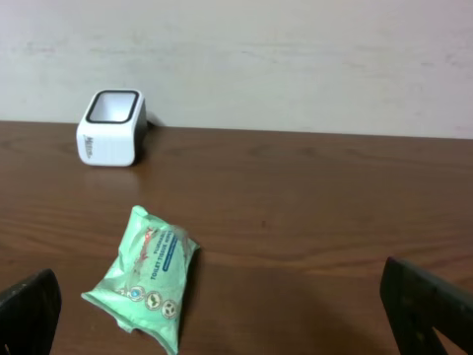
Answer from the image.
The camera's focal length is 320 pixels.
(1) Can you tell how far the packet at (142,276) is from the camera?
[a] 0.255 m [b] 0.137 m [c] 0.074 m
Solution: [a]
(2) you're the gripper. is the scanner at (110,128) less than 1 m from your fingertips?
[a] Yes [b] No
Solution: [a]
(3) Must the jaws be moved left so they line up with the packet at (142,276)?
[a] Yes [b] No
Solution: [a]
